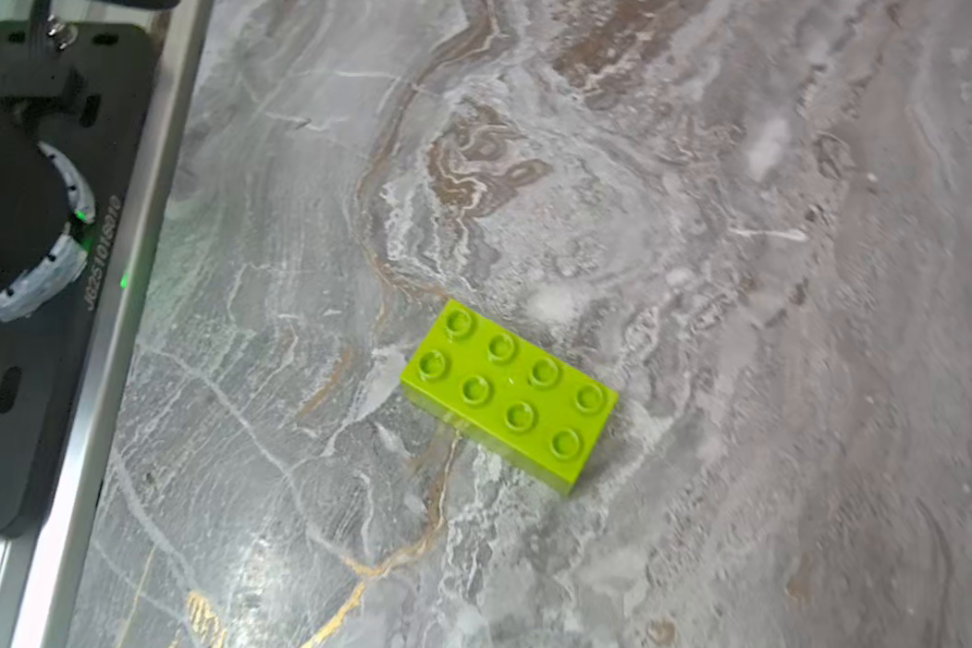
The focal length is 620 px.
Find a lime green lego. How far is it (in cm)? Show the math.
Position in the image: (500, 388)
Edges: (423, 341), (593, 445)
Apparent span = sqrt((593 - 423)^2 + (445 - 341)^2) = 199 px
Physical span: about 6.2 cm
Distance = focal length * physical span / apparent span = 620 * 6.2 / 199 = 19.3 cm
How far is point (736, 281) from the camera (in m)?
0.231
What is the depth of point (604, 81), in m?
0.262
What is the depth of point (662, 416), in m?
0.213
